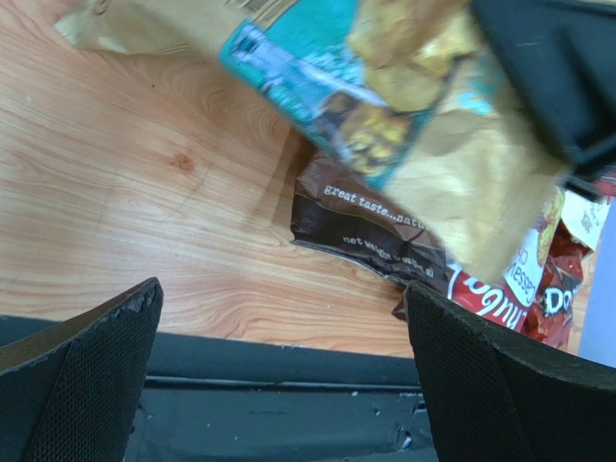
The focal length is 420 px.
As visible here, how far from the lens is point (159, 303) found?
143 millimetres

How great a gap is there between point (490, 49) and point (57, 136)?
22.9 cm

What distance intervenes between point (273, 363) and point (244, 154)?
17.2cm

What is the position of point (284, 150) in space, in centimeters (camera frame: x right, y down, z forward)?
(-1.9, -6.3, 32.9)

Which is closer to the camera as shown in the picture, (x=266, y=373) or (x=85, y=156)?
(x=85, y=156)

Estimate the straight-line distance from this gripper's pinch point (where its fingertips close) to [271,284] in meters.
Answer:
0.187

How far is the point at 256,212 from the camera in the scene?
0.318 metres

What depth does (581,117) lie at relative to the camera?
180mm

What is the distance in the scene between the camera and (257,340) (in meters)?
0.330

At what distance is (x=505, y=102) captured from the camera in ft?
0.606

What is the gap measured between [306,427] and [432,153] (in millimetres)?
282

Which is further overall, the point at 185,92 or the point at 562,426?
the point at 185,92

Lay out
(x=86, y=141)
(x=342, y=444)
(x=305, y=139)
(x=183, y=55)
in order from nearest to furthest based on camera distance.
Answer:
(x=86, y=141), (x=183, y=55), (x=305, y=139), (x=342, y=444)

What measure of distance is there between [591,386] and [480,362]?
1.25 inches

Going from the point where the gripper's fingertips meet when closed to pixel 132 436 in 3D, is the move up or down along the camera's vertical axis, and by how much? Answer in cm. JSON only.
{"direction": "down", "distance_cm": 11.7}

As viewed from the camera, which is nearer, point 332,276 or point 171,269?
point 171,269

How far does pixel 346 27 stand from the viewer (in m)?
0.179

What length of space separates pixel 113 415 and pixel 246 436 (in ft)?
0.826

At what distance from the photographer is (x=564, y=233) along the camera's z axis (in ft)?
1.801

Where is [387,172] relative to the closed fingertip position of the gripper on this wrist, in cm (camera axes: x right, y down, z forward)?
(4.3, -4.5, 3.0)

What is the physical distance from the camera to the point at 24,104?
22.0cm

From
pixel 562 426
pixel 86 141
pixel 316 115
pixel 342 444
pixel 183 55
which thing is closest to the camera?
pixel 562 426

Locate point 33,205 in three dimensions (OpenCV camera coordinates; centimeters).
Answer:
(-15.7, -1.4, 22.7)

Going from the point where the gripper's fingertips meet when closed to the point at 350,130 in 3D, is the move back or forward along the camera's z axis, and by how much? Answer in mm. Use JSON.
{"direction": "forward", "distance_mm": 26}

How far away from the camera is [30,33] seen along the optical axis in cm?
21.9

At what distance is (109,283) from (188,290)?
0.054 metres

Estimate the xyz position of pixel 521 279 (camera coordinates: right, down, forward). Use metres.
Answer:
(0.202, 0.046, 0.405)
